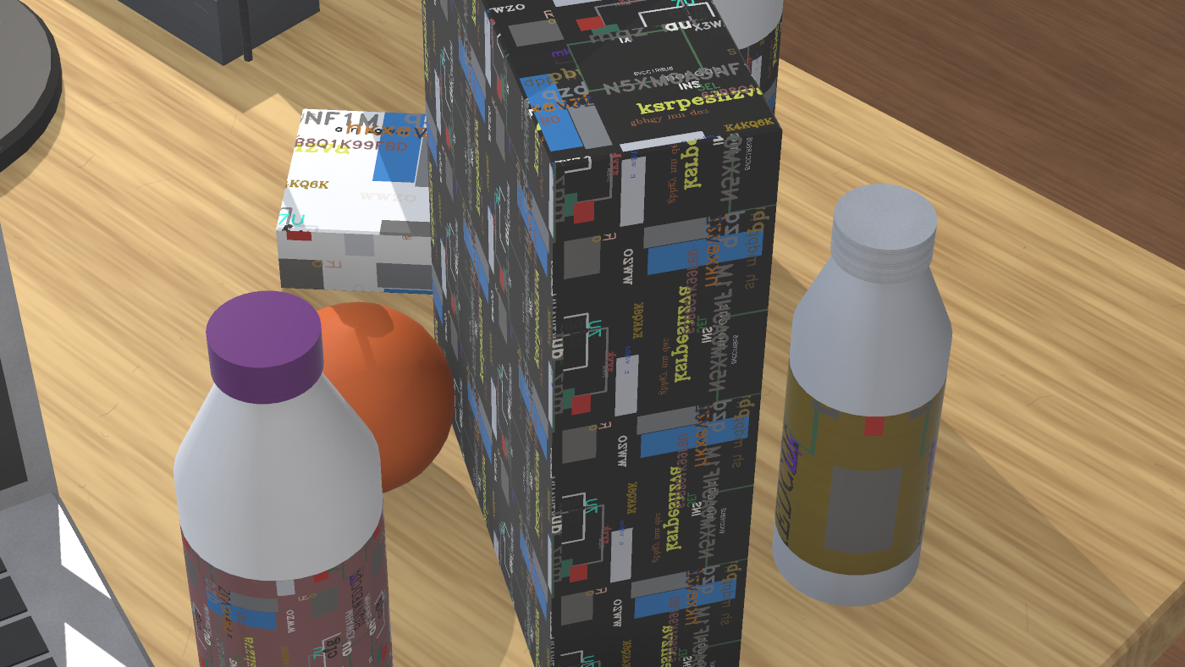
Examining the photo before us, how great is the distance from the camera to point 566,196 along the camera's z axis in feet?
2.10

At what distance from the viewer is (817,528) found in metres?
0.79

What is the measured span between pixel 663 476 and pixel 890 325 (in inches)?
3.23

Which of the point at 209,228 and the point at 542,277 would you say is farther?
the point at 209,228

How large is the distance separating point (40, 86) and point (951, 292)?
1.187 feet

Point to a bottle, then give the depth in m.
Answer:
[863,404], 0.752 m

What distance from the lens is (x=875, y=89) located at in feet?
8.06

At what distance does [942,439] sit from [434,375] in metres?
0.18

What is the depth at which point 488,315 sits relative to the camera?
76.1 cm

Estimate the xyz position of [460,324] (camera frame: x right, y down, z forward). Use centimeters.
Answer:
(-4.3, -0.3, 81.6)

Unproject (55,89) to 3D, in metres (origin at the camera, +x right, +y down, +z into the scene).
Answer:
(-0.210, -0.096, 0.992)

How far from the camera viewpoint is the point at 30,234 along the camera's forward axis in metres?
0.94

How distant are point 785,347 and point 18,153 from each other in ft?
1.00

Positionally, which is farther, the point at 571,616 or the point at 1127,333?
the point at 1127,333

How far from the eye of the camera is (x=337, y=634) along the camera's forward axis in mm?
707

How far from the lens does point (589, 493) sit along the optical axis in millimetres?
715

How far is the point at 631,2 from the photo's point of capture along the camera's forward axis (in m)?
0.68
